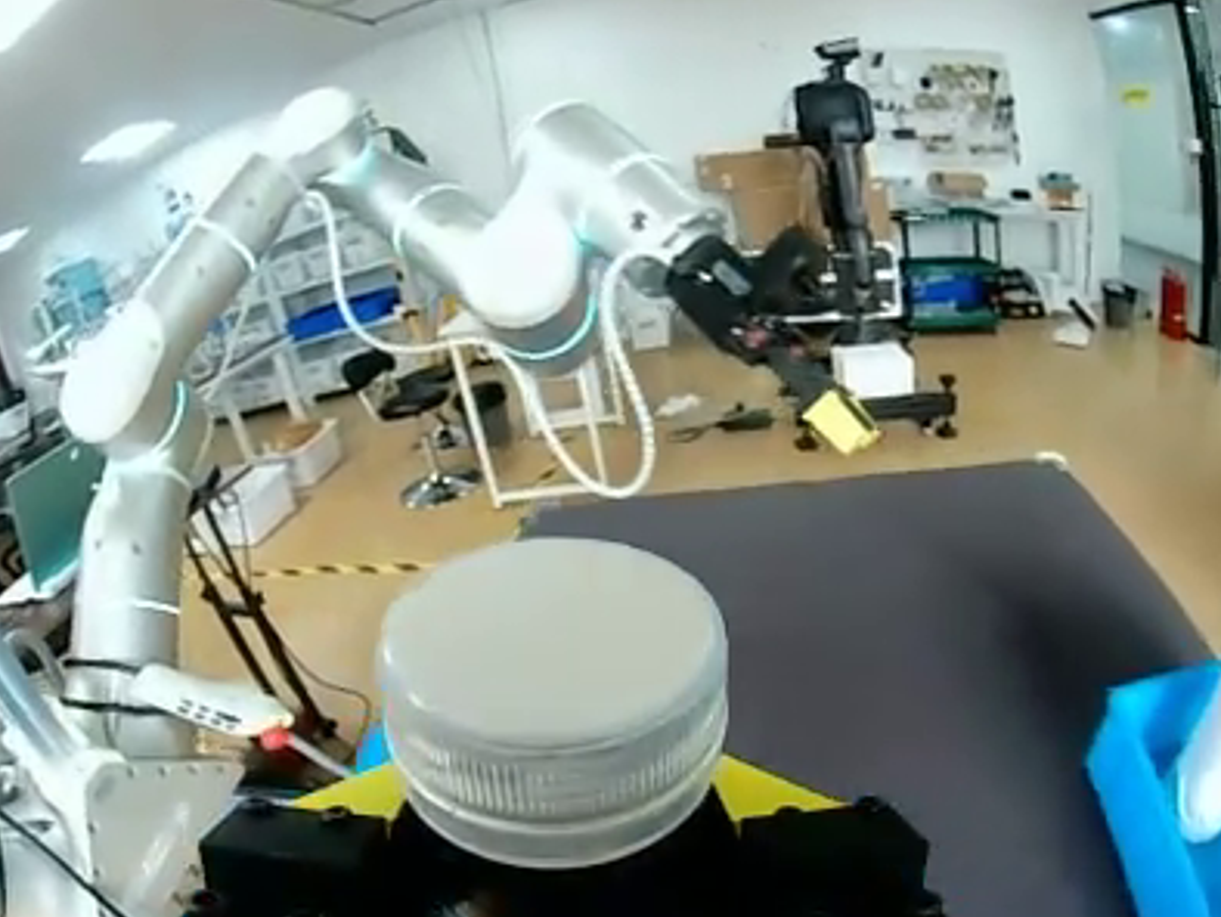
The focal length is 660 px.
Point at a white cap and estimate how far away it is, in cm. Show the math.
Pixel: (550, 667)
Edge pixels: (385, 703), (723, 703)
Size in the image = 723 − 385 = 338 px
True size ≈ 4.1 cm
Distance from the camera = focal length × true size / size in the image = 660 × 4.1 / 338 = 8.0 cm
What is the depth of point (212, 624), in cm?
213.5
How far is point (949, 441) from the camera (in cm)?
232.2
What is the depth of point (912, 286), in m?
3.44
